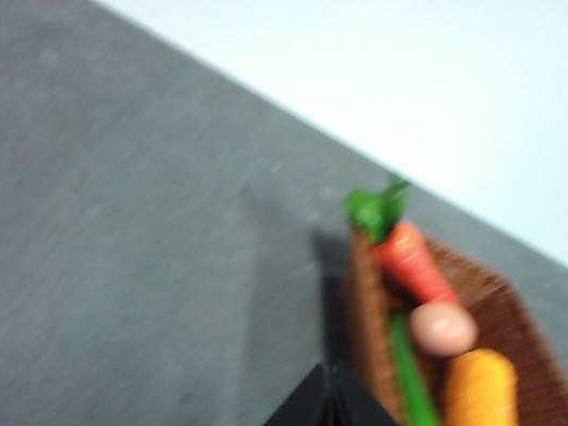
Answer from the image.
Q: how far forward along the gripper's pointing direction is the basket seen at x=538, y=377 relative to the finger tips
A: 9.6 inches ahead.
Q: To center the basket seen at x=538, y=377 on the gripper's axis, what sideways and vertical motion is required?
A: Roughly 6.8 inches to the right and 6.5 inches down.
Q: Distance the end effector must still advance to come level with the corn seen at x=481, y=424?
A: 6.0 inches from the fingertips.
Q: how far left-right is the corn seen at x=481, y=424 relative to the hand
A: 3.8 inches to the right.
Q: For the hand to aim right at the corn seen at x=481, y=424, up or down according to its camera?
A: It has to go down to point at the corn seen at x=481, y=424.
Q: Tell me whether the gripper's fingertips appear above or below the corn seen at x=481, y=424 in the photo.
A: In the photo, the gripper's fingertips are above the corn seen at x=481, y=424.
